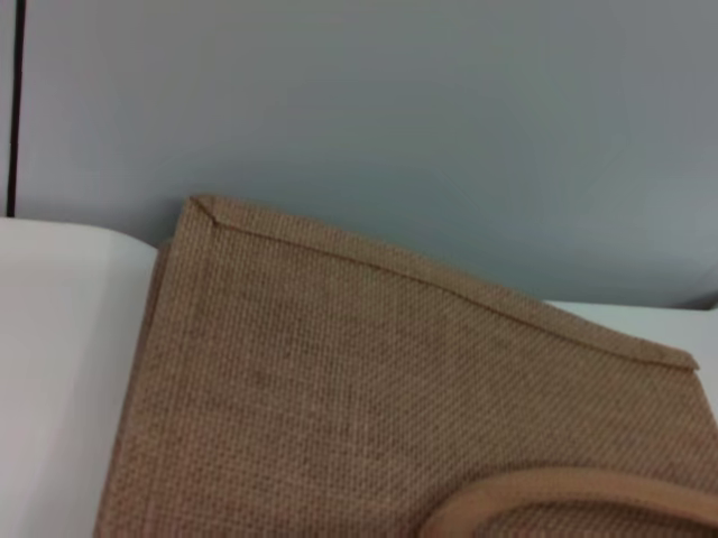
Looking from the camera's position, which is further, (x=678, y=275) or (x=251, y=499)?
(x=678, y=275)

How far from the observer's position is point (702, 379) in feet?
1.191

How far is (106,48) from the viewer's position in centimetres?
22.9

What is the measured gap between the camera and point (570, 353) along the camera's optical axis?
315 millimetres

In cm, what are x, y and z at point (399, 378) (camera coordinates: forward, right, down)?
(26.5, 1.9, 4.1)

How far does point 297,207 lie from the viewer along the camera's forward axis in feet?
0.984

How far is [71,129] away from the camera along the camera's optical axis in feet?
0.825

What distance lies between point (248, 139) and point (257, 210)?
0.030 m

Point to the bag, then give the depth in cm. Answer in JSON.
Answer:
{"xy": [370, 380], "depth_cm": 25.8}

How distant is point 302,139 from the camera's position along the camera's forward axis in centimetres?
27.2

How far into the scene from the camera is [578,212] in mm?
330

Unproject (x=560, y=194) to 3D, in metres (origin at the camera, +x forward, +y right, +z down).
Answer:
(0.318, 0.097, -0.036)

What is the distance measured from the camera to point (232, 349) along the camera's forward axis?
246 mm

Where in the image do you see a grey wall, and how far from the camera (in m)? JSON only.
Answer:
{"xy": [426, 124], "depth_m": 0.274}

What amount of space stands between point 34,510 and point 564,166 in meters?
0.244

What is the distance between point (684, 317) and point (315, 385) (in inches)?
9.97

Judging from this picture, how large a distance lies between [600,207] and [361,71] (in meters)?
0.147
